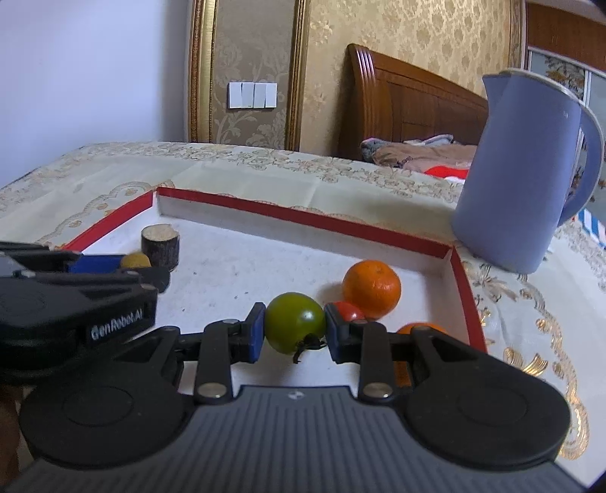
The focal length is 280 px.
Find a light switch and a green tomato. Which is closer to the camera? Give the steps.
Light switch: at (247, 86), depth ≈ 82.1 cm
Green tomato: at (293, 315), depth ≈ 12.4 cm
Comparison: 12.4 < 82.1
Closer to the camera: green tomato
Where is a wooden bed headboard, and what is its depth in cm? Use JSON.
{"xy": [398, 101], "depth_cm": 111.2}
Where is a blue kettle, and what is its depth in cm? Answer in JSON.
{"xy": [514, 201], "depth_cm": 24.2}
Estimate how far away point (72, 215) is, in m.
0.290
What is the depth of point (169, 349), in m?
0.073
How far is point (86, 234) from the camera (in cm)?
20.6
